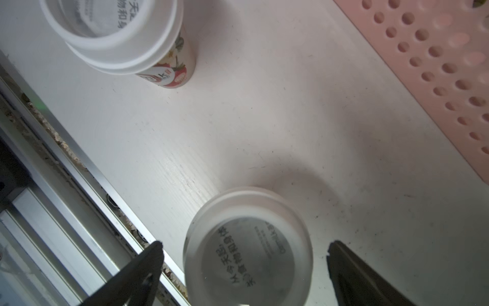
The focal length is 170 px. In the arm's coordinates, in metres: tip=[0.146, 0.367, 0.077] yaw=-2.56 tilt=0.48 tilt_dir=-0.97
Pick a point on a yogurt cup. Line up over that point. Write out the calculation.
Yogurt cup: at (135, 41)
Where the gripper would land: (246, 210)
Gap right in the image: about -0.056 m
Gap up in the image: about 0.103 m
Image right, in the arm's axes = (cos(yaw), sin(yaw)) = (cos(-2.56), sin(-2.56)) = (-0.836, -0.549)
Image up, in the arm's axes = (-sin(yaw), cos(yaw)) = (0.549, -0.836)
Move = gap right * image right + gap up * image up = -0.056 * (-0.836, -0.549) + 0.103 * (0.549, -0.836) = (0.103, -0.055) m
Target = tip + move = (0.146, 0.367) + (0.103, -0.055) = (0.249, 0.312) m
Length of the move = sqrt(0.103^2 + (-0.055)^2) = 0.117 m
Lined up before the move (within 0.02 m)? 0.117 >= 0.02, so no
